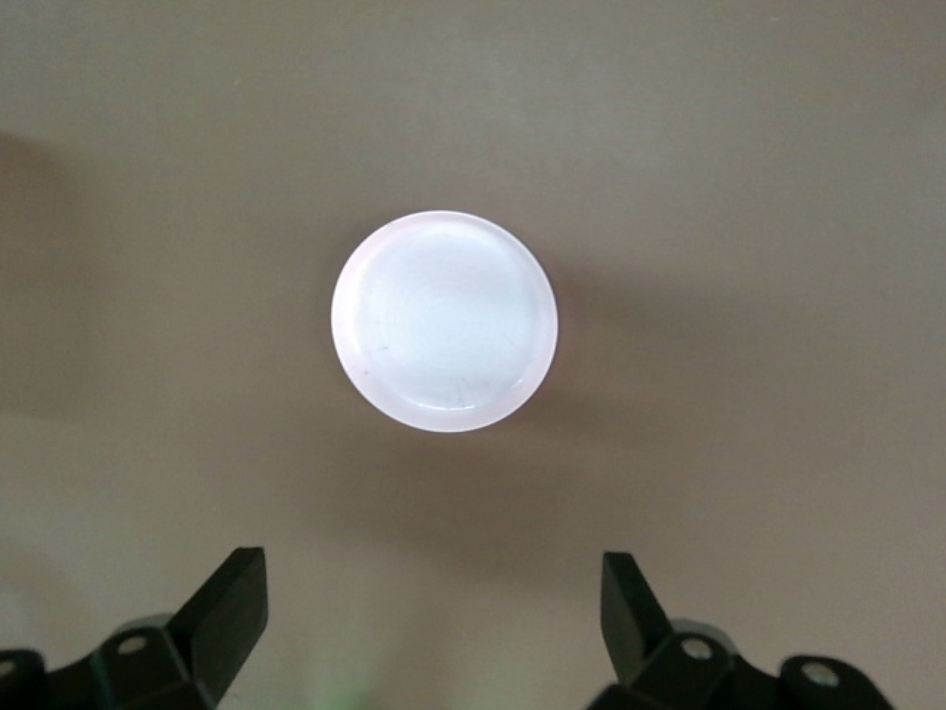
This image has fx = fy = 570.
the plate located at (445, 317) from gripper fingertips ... 0.330 meters.
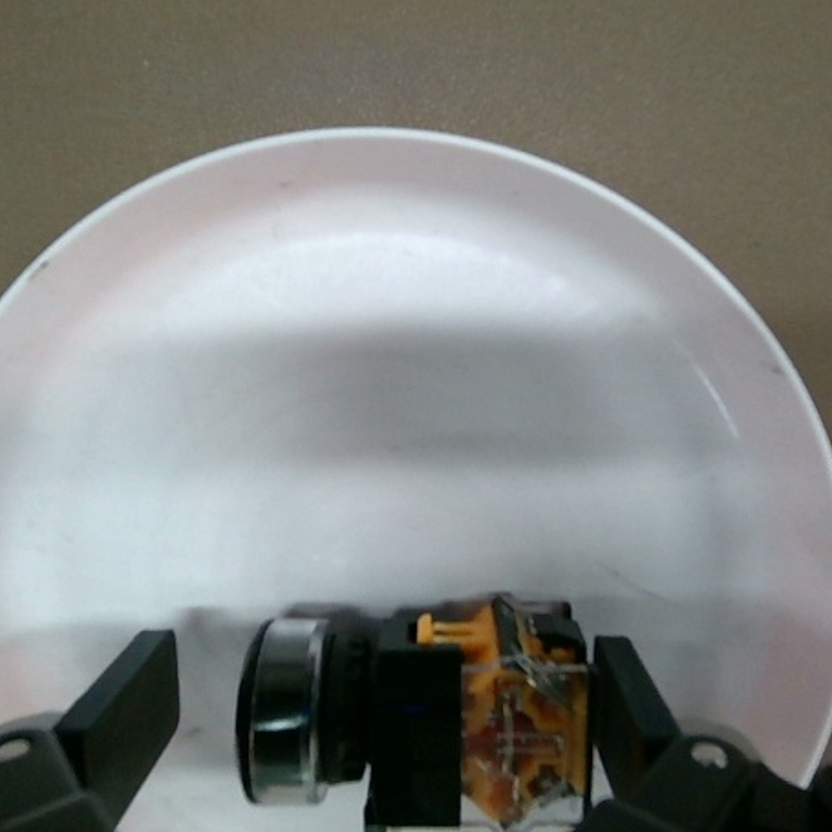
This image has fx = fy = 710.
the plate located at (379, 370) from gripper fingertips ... 0.067 meters.
